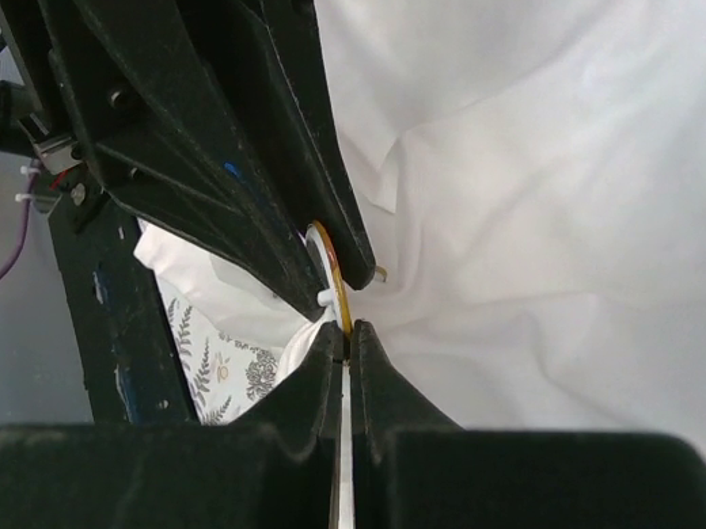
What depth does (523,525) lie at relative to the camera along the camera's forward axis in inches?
1.18

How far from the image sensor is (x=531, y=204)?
21.9 cm

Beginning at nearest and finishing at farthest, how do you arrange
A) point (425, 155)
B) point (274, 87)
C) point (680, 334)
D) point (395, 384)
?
point (395, 384) → point (274, 87) → point (680, 334) → point (425, 155)

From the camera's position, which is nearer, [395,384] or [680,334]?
[395,384]

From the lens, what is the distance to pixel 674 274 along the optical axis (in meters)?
0.19

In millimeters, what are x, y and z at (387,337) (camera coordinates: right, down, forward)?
(17, 35, 258)

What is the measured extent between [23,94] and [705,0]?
0.48 m

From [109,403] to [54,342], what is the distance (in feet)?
0.38

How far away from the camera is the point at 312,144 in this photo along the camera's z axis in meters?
0.14

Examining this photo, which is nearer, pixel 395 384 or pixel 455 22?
pixel 395 384

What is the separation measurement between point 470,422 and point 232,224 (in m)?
0.14

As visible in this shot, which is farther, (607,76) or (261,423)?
(607,76)

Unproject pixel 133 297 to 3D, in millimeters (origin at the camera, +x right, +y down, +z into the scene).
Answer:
(-171, 26, 415)

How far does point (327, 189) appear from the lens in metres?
0.15

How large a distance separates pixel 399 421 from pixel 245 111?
0.342 ft

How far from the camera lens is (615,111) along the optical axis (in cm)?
20.2

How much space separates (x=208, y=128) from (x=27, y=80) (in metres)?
0.06

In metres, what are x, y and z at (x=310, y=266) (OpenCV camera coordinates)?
(-0.012, 0.001, 0.147)

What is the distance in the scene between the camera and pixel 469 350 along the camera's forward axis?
9.18 inches

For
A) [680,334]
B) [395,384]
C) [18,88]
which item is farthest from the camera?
[18,88]

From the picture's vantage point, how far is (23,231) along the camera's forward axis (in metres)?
0.55

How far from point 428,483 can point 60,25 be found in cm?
13.0

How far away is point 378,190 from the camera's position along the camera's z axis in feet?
0.86
